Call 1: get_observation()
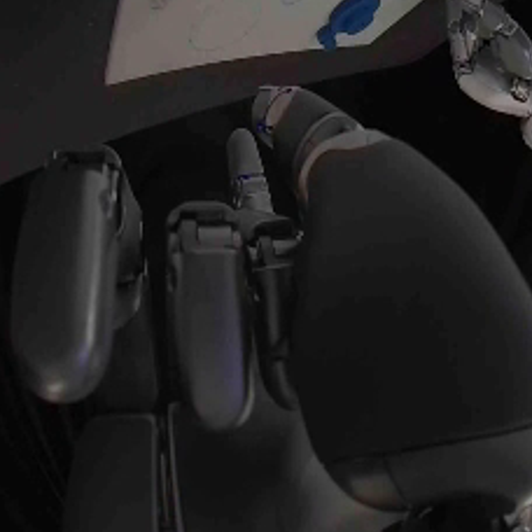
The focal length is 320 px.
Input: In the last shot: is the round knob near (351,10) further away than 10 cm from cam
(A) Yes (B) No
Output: A
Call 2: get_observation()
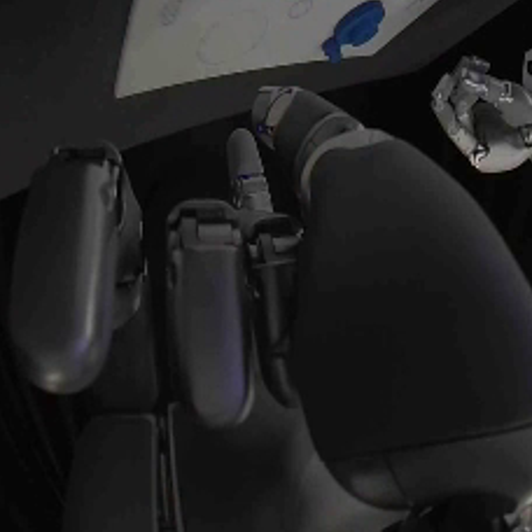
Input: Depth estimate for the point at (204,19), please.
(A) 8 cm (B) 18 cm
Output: B
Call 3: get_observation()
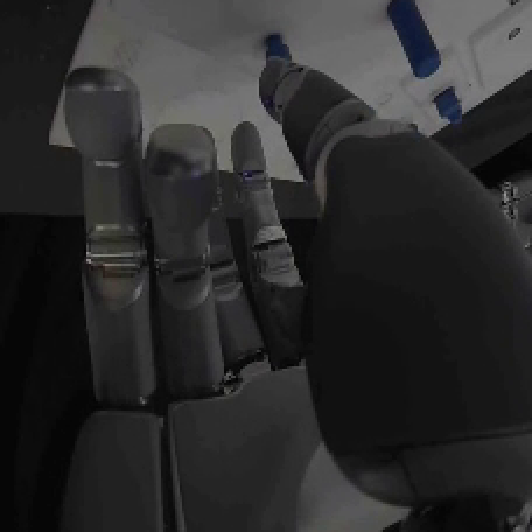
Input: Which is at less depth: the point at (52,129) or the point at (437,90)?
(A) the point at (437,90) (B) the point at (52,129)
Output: B
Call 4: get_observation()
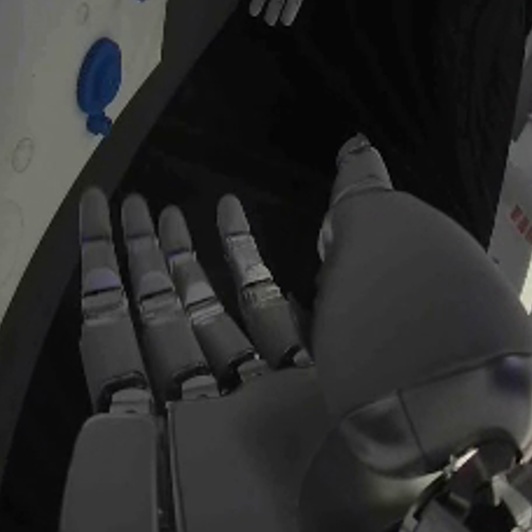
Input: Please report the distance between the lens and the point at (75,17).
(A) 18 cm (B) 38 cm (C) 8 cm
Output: A
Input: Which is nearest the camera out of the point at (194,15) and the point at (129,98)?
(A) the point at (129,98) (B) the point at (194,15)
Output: A
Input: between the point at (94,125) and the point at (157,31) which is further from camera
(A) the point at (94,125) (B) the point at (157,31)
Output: B
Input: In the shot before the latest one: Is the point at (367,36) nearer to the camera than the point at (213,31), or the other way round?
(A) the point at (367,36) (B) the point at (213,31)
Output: B
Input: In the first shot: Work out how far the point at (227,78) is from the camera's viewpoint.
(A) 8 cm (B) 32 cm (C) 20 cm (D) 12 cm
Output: B
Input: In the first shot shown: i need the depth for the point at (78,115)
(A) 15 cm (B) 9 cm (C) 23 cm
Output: C
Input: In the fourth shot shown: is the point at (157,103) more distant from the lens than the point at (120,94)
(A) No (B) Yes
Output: B
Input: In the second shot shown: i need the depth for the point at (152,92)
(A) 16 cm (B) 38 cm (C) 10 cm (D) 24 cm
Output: D
